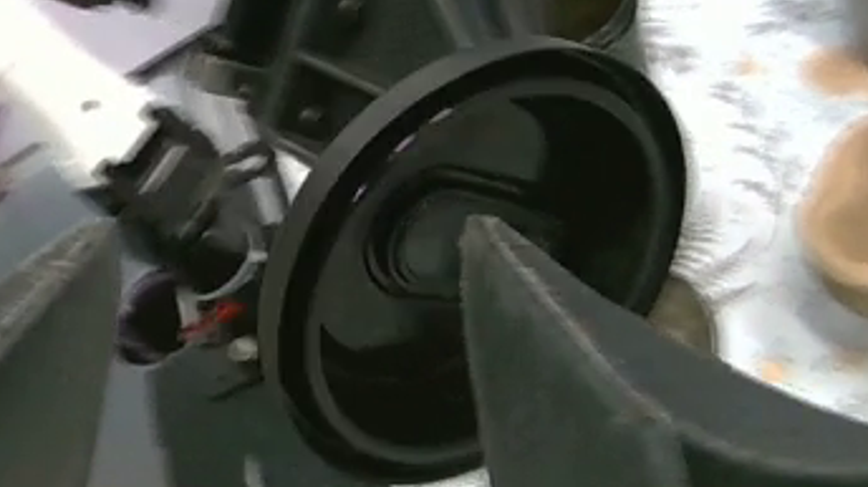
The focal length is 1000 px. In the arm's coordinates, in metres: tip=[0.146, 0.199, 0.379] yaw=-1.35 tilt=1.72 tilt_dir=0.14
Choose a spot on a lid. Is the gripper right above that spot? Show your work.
Lid: pixel (531, 132)
Where the gripper would land: (441, 430)
Gap right in the picture ≈ 0.034 m
Gap up in the picture ≈ 0.041 m
Picture right, in the arm's axes = (cos(yaw), sin(yaw)) = (cos(-1.35), sin(-1.35)) = (0.219, -0.976)
Picture up, in the arm's axes = (-sin(yaw), cos(yaw)) = (0.976, 0.219)
Move = gap right × picture right + gap up × picture up = 0.034 × (0.219, -0.976) + 0.041 × (0.976, 0.219) = (0.047, -0.024) m
Goal = tip + move = (0.146, 0.199) + (0.047, -0.024) = (0.193, 0.175) m
Length of the move = √(0.047² + (-0.024)²) = 0.053 m
Lined up (within 0.02 m)? 0.053 ≥ 0.02, so no
